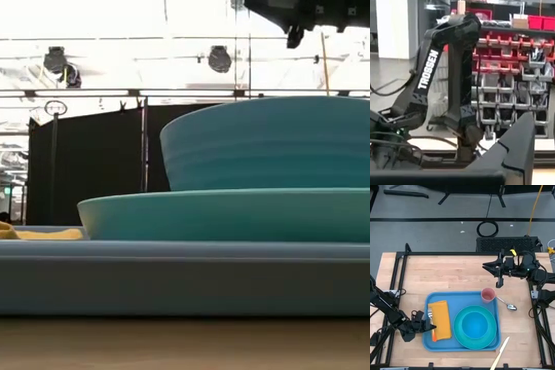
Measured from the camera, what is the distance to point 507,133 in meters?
0.080

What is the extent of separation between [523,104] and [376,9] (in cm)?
456.2

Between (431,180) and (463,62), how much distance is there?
58.3 centimetres

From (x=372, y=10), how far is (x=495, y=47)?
4.211 m

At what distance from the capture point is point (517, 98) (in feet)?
7.484

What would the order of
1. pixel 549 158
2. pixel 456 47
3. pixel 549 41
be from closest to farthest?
pixel 456 47, pixel 549 158, pixel 549 41

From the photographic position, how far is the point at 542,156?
2.269 ft

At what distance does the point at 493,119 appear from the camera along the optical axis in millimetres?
2316

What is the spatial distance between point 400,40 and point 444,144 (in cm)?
525.5

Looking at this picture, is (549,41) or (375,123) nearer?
(375,123)

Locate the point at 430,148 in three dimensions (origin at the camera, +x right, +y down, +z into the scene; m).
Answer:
(-0.092, 0.170, 0.782)

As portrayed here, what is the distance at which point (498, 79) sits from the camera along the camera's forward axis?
7.486 feet

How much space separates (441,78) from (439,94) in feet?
1.114

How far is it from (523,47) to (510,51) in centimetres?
13.1

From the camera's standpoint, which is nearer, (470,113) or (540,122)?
(470,113)

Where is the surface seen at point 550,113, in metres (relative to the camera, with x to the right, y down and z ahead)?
(1.205, 0.296, 3.117)

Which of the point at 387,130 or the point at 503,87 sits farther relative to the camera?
the point at 503,87

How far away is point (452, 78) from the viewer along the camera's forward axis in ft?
2.069

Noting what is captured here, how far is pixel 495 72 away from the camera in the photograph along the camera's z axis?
223.7 centimetres

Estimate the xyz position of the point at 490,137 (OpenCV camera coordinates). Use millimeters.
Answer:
(96, 154, 815)

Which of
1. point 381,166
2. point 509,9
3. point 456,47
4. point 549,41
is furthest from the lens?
point 509,9

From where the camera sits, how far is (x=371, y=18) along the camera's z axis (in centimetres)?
561.2

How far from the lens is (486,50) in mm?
2299
